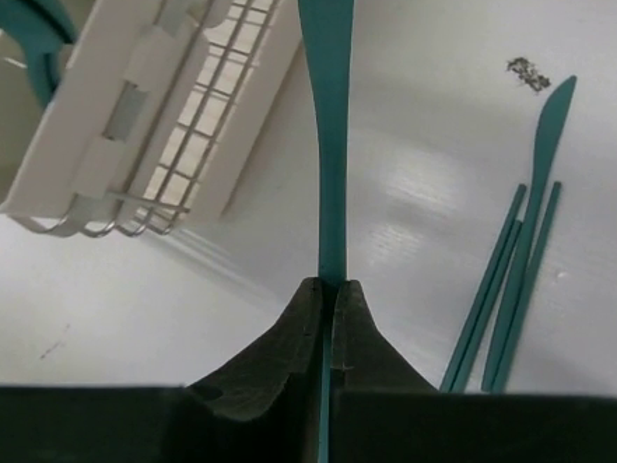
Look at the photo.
**Question:** I need to know which of the spot at (x=391, y=176) and the spot at (x=553, y=148) is farther from the camera.
(A) the spot at (x=391, y=176)
(B) the spot at (x=553, y=148)
**Answer:** A

**Question:** I need to know which of the spot at (x=502, y=63) and the spot at (x=108, y=0) is farther from the camera.
(A) the spot at (x=502, y=63)
(B) the spot at (x=108, y=0)
**Answer:** A

**Question:** What distance is the spot at (x=154, y=150) from the camera at?
(A) 31.7cm
(B) 51.2cm
**Answer:** A

**Question:** The spot at (x=542, y=51) is less than 57cm from camera, true?
(A) Yes
(B) No
**Answer:** A

**Question:** More than 27cm between the camera and the spot at (x=424, y=20)?
(A) Yes
(B) No
**Answer:** A

**Question:** Now find how far the spot at (x=154, y=150) is from the spot at (x=542, y=51).
(A) 23.7cm
(B) 35.3cm
**Answer:** A

